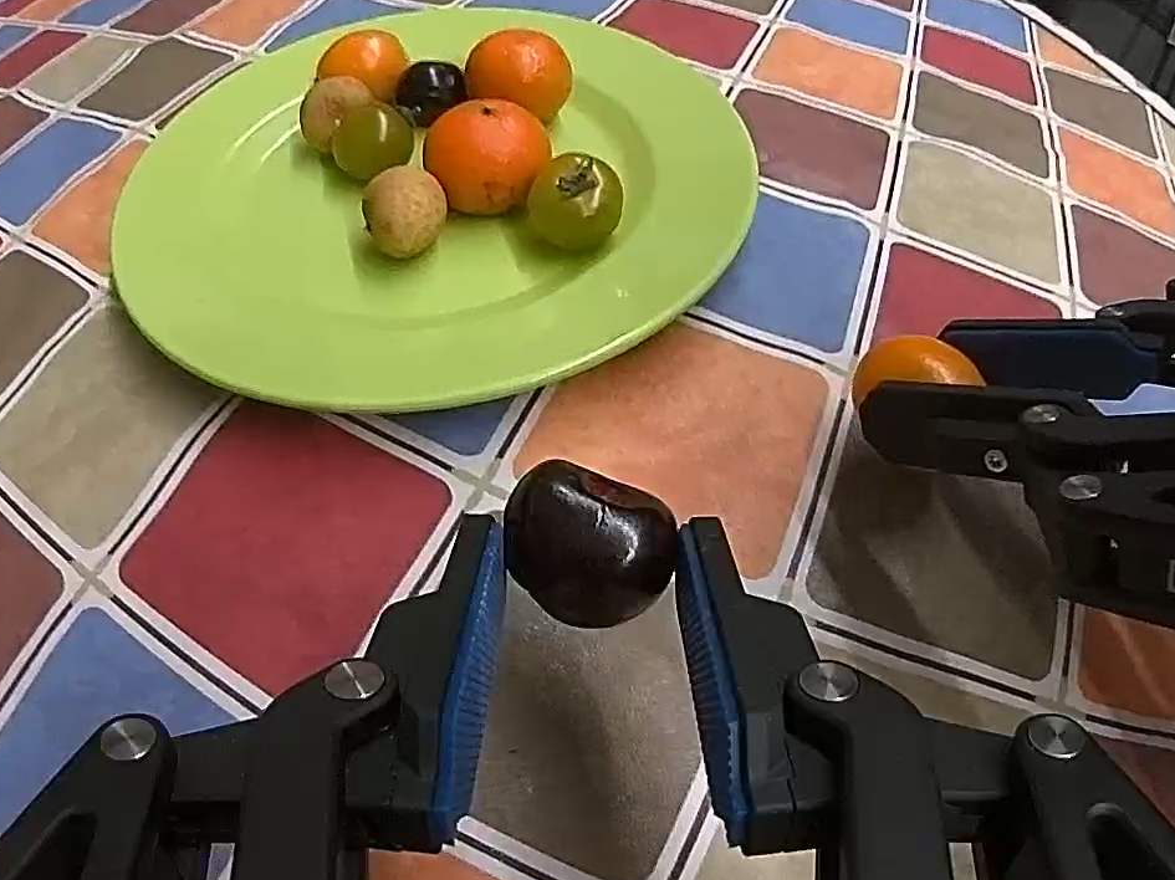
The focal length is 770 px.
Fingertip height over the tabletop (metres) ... 0.04
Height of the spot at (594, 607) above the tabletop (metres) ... 0.04
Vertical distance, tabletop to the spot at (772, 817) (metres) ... 0.08
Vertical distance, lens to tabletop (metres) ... 0.16
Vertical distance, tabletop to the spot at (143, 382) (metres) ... 0.00
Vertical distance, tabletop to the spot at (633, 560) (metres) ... 0.05
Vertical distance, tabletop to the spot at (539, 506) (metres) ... 0.05
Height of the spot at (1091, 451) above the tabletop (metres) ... 0.07
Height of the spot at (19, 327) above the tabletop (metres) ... 0.00
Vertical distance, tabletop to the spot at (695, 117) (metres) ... 0.02
